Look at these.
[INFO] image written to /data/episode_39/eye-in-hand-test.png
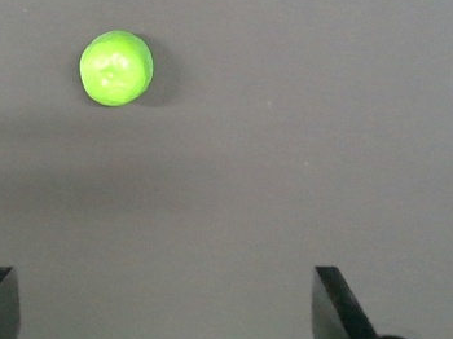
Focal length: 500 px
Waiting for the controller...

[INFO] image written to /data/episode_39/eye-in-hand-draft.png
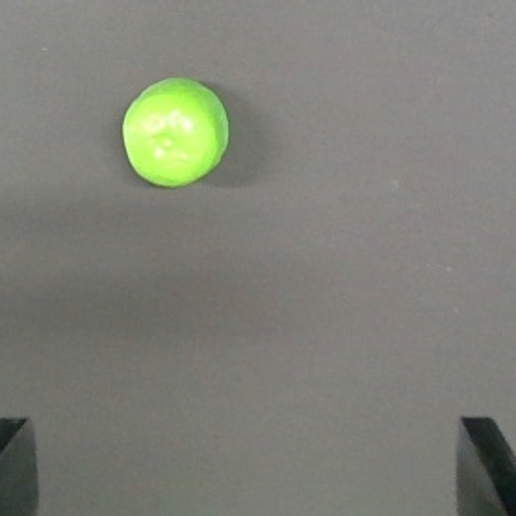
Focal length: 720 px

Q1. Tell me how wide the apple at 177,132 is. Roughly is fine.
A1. Roughly 8 cm.

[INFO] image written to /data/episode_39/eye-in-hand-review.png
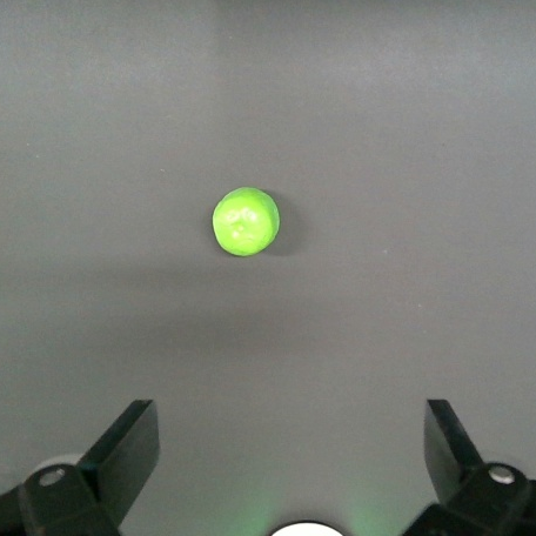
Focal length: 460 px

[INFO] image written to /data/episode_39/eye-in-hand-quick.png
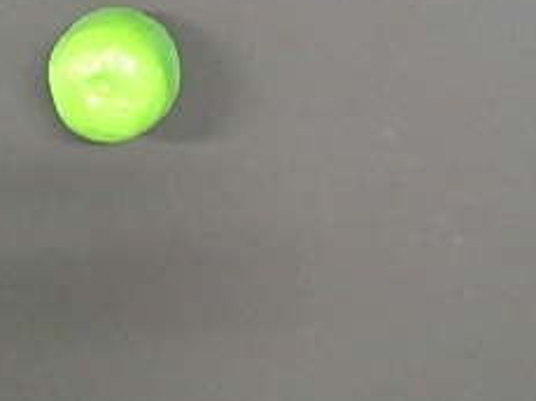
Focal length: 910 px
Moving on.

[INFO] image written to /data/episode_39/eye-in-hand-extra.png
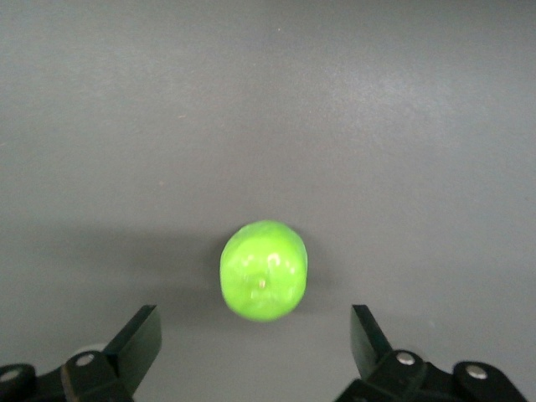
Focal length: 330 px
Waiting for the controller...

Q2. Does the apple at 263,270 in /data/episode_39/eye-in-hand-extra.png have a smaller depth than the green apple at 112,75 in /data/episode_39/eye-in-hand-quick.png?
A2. Yes.

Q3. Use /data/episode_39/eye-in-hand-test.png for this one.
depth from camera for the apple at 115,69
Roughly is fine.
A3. Roughly 49 cm.

